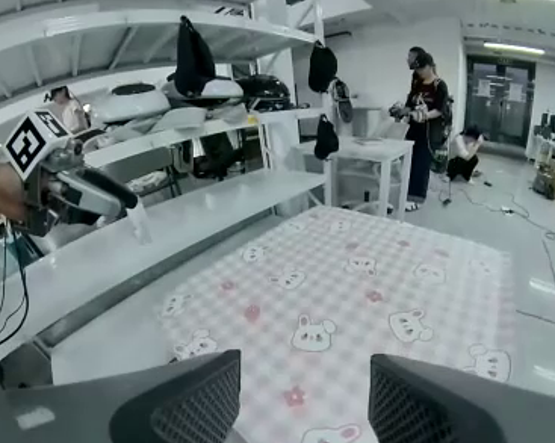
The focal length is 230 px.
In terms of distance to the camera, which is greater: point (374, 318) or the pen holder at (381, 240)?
I'd need a view that shows the pen holder, and this one doesn't.
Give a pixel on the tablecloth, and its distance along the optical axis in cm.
(356, 288), 48.1 cm
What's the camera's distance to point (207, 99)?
94.7 cm.
